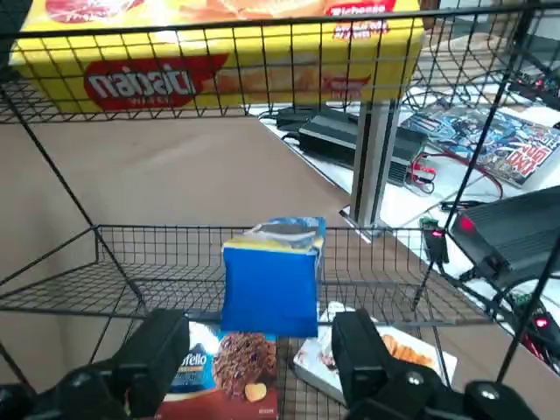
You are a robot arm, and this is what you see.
How far back from the lens is the yellow box at pixel column 219, row 52? Reply in plain English.
It's roughly 6.1 inches from the lens.
how much farther is point column 282, row 360 compared to point column 241, row 259
Reply in plain English.
Around 9.1 inches deeper.
Does point column 289, row 405 or point column 29, row 220 sit farther from the camera? Reply in plain English.
Probably point column 29, row 220.
Need depth of point column 243, row 201 from the camera. Reply in plain English.
Maybe 25.6 inches.
Is distance camera to point column 178, row 141 smaller than 10 inches? True or false?
False
